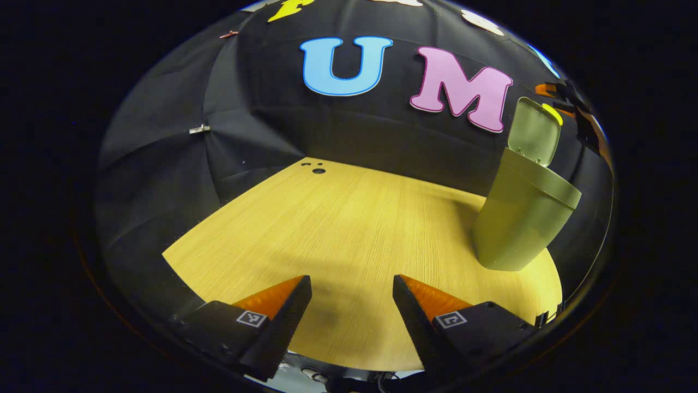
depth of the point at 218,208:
25.8 in
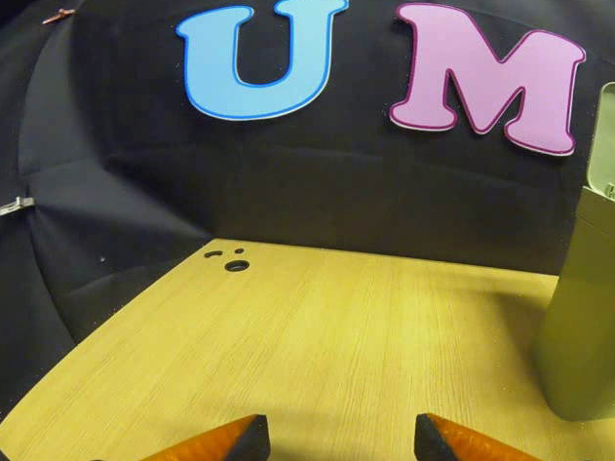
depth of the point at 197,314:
19.3 in
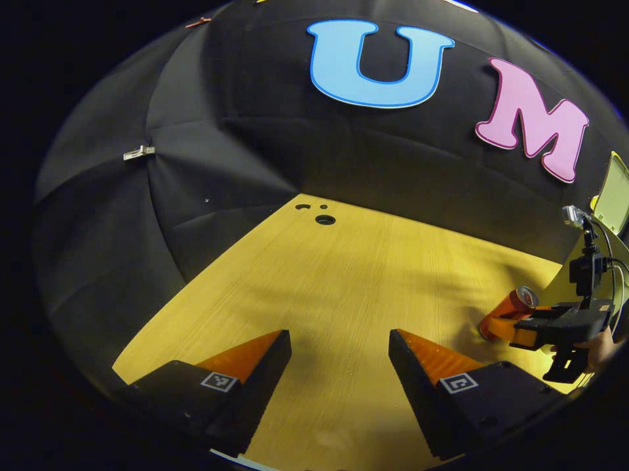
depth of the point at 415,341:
4.4 in
